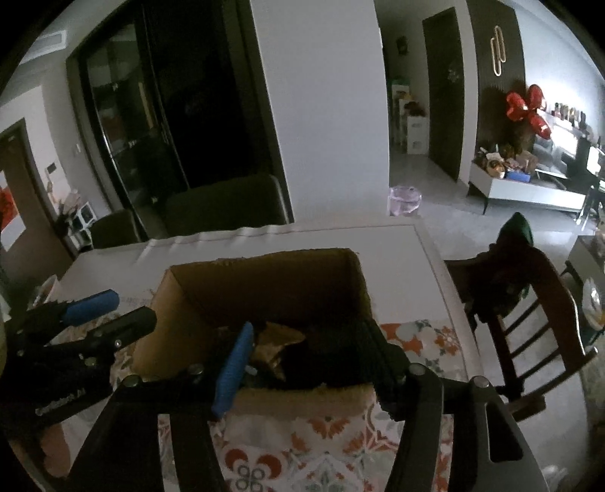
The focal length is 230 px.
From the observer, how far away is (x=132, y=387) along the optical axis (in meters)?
0.06

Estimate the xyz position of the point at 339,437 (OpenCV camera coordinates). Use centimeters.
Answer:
(4.0, 21.4, 22.2)

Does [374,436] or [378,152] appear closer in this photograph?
[374,436]

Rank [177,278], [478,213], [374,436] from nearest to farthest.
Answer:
[374,436] < [177,278] < [478,213]

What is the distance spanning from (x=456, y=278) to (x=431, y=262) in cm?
10.1

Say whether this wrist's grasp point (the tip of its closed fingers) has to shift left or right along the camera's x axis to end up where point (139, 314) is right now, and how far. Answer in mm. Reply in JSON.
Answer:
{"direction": "left", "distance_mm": 104}

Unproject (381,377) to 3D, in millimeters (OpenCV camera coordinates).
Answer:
(27, 42, 73)

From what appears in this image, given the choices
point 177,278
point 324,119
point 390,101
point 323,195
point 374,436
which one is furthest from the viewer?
point 390,101

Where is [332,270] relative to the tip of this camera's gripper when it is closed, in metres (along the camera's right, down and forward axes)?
(0.028, -0.025, 0.131)

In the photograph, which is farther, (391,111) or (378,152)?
(391,111)

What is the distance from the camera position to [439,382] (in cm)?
6.0

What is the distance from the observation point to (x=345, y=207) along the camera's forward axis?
1.39m

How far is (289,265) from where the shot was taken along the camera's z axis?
255 mm

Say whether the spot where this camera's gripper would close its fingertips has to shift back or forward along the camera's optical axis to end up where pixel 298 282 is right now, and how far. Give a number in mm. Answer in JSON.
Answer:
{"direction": "forward", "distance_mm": 144}

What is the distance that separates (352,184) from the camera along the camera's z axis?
1279mm

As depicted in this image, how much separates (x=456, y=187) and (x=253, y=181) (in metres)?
2.40

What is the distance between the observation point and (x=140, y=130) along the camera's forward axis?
1.15 meters

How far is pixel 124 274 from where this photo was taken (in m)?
0.54

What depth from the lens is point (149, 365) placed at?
19.2cm

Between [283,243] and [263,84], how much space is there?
3.069ft

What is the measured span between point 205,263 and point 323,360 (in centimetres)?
19.6

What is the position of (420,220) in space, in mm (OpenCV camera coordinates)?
(276, -98, 512)

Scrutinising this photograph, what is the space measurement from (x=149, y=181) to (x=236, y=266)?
1.75 m

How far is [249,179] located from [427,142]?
10.386ft

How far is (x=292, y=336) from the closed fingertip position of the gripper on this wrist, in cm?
18.9

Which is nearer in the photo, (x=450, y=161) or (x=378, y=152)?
(x=378, y=152)

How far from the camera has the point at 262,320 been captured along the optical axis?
0.33 meters
